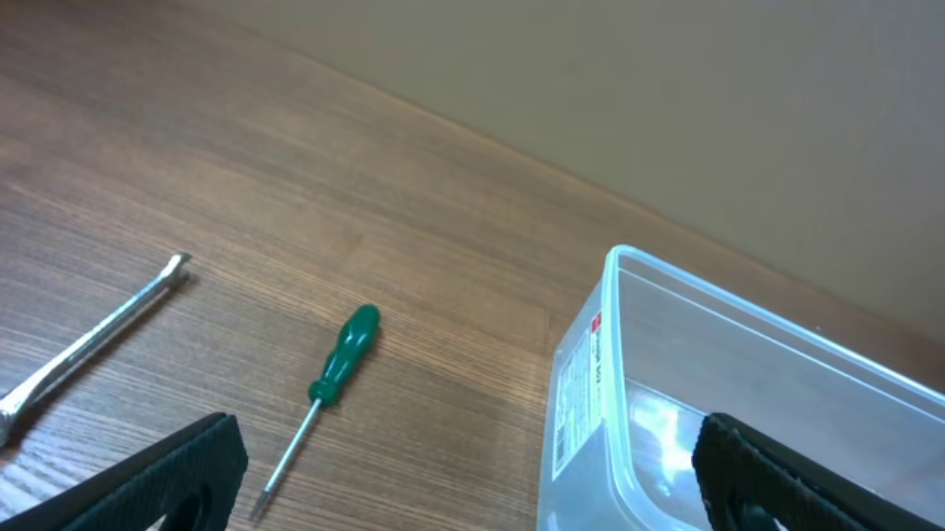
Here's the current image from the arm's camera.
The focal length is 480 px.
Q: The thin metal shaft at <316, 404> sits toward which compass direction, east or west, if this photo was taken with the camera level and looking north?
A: West
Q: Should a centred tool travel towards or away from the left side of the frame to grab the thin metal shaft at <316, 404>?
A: Towards
